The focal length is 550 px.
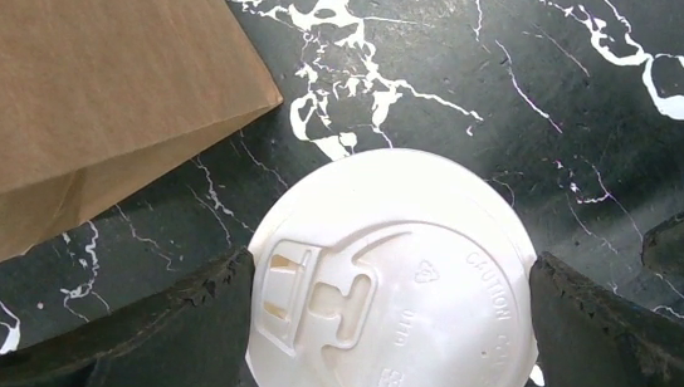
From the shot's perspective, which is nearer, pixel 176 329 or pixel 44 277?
pixel 176 329

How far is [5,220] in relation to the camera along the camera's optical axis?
194 millimetres

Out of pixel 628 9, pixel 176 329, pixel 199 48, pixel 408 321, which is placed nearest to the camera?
pixel 176 329

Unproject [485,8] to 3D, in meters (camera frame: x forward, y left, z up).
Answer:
(0.250, -0.068, 0.087)

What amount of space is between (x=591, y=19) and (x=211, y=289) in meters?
0.220

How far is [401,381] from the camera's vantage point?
0.142m

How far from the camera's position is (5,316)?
11.35 inches

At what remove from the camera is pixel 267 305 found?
0.470ft

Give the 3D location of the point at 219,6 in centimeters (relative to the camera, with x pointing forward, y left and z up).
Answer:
(23.4, 5.1, 7.8)

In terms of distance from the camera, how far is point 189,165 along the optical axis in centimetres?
27.1

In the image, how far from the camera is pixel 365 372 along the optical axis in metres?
0.142

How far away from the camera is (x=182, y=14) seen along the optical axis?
6.94 inches

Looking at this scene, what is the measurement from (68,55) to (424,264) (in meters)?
0.091

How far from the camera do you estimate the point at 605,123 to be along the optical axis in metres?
0.250

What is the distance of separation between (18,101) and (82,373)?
0.042 metres

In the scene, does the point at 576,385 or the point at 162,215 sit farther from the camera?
the point at 162,215

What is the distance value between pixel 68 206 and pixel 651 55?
0.888 ft

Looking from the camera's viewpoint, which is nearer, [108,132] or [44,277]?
[108,132]

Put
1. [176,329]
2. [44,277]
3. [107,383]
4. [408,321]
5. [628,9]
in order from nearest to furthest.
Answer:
[107,383], [176,329], [408,321], [628,9], [44,277]

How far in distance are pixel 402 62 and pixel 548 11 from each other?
0.239 ft

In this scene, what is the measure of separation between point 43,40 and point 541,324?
119mm

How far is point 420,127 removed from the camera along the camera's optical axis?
259mm

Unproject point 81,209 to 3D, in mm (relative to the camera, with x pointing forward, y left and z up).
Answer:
(254, 115, -7)
